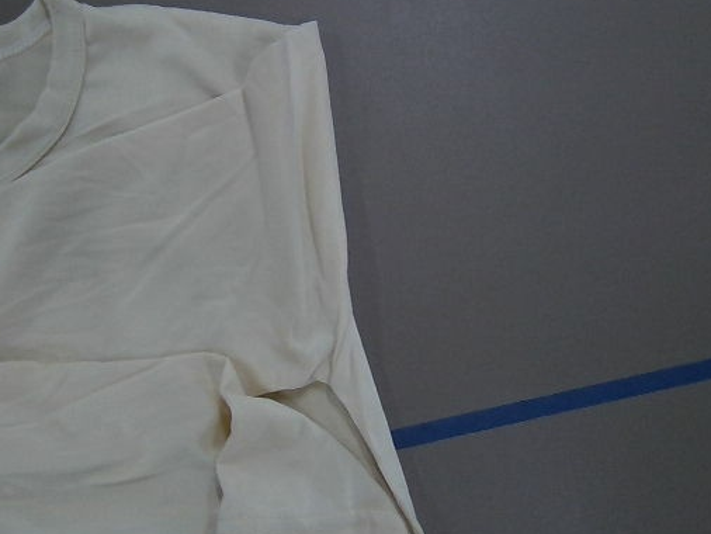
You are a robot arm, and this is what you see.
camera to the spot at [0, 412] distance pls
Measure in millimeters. 313 mm
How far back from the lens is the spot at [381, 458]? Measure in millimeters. 317 mm
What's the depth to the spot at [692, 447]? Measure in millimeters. 327 mm
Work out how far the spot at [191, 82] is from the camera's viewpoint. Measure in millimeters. 337 mm
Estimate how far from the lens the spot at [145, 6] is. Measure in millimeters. 339 mm
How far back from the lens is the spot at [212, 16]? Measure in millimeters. 341 mm
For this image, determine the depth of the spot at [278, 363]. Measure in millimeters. 322 mm
